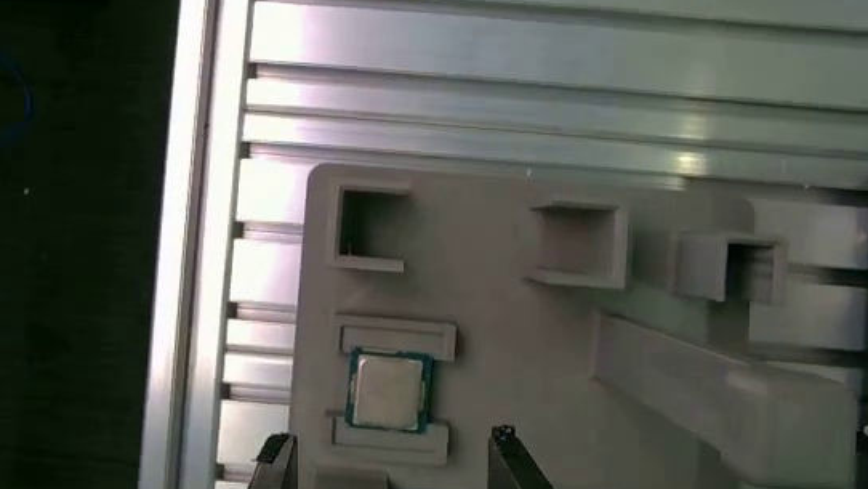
1. If one person said the cpu is left of the grey fixture block at (519,343) and another said the grey fixture block at (519,343) is left of the cpu, which claim would be wrong, the first claim or the second claim?
the second claim
2. With image x growing to the right, if the target is the grey fixture block at (519,343) and the gripper is at the cpu, is the error (target x minus gripper x) negative or positive?
positive
